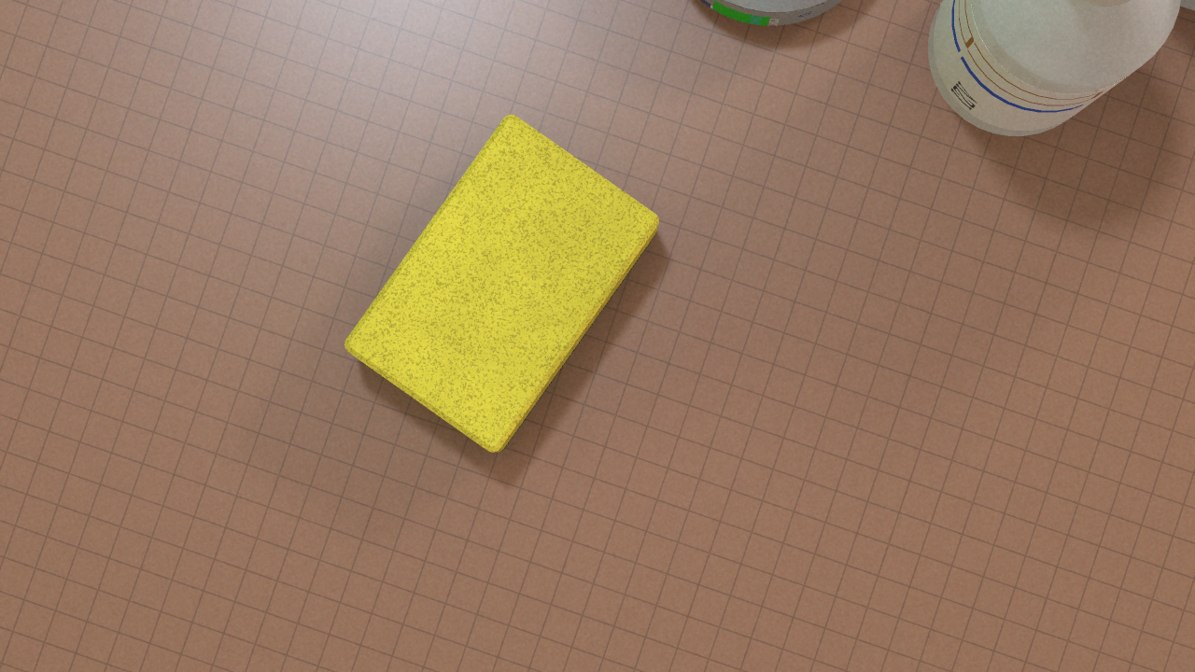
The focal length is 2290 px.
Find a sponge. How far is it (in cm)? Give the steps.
Location: (502, 284)
Edge pixels: (419, 401), (587, 165)
Span in pixels = √((587 − 419)² + (401 − 165)²) = 290 px
Real span ≈ 10.5 cm
Distance from the camera = focal length × real span / span in pixels = 2290 × 10.5 / 290 = 82.9 cm
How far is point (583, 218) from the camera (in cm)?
83.2
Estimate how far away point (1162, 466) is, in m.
0.867
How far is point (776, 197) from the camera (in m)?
0.872
